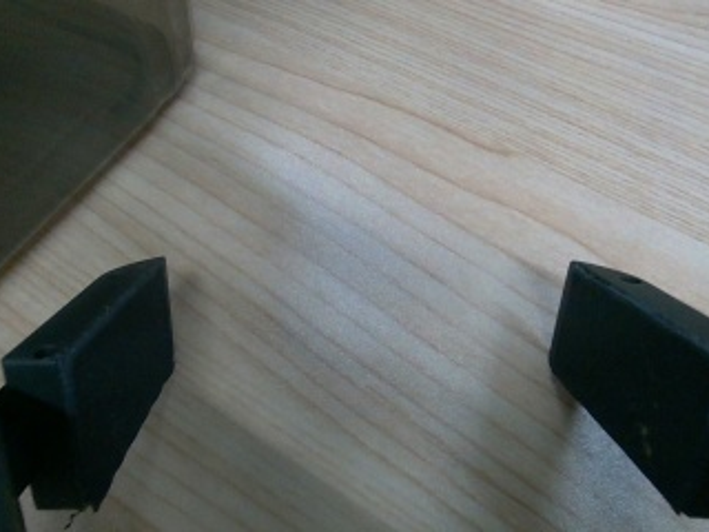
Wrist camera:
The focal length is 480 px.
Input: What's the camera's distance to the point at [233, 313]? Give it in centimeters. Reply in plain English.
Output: Looking through the camera, the point at [233, 313] is about 10 cm away.
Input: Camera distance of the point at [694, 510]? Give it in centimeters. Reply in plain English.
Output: The camera sees the point at [694, 510] at a depth of 7 cm.
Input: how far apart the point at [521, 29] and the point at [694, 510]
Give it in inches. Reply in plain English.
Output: In the real scene, the point at [521, 29] and the point at [694, 510] are separated by 5 in, point to point.
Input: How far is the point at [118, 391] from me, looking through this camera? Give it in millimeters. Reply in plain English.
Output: The point at [118, 391] sits 68 mm from the camera.
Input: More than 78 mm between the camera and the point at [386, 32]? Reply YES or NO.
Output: YES
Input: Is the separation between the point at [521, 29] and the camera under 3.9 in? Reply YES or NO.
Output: NO
